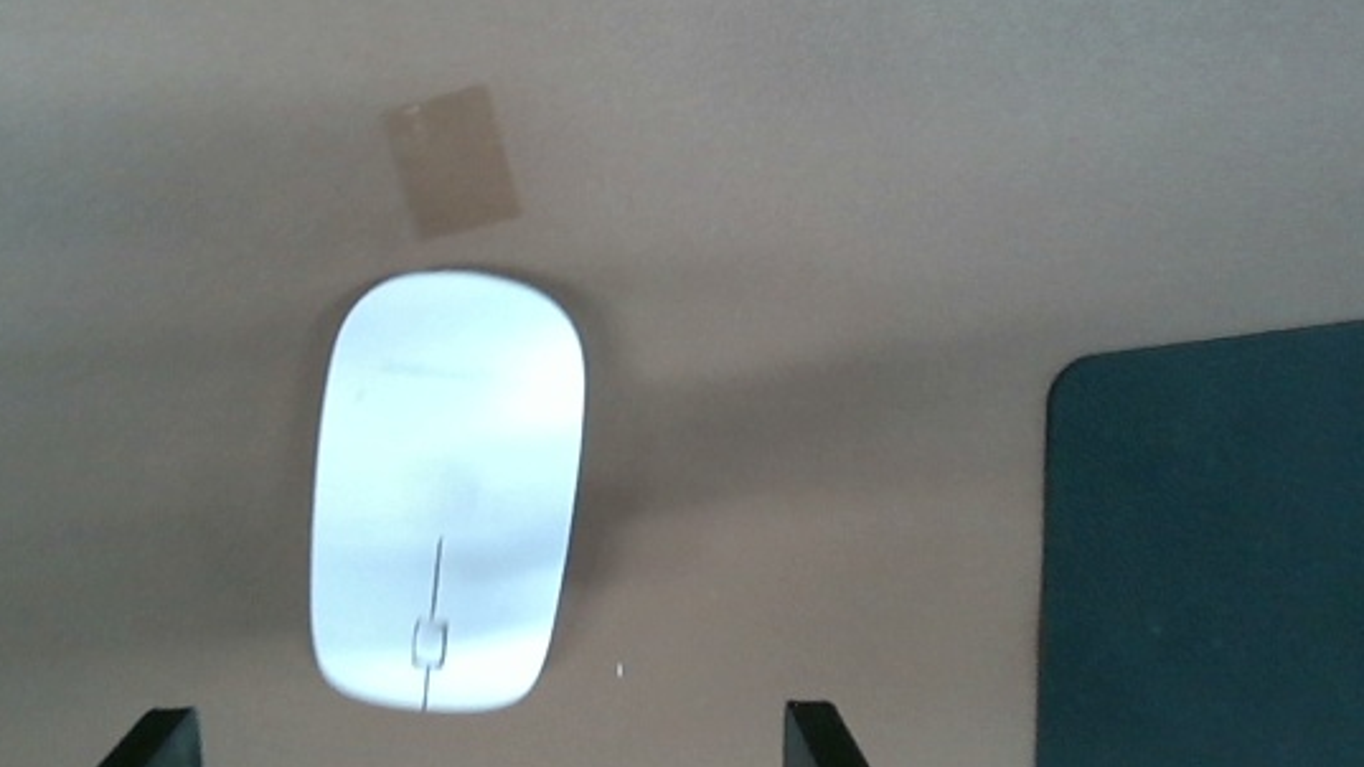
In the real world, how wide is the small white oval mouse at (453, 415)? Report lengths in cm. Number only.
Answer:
5.9
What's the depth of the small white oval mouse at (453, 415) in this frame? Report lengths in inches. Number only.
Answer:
8.8
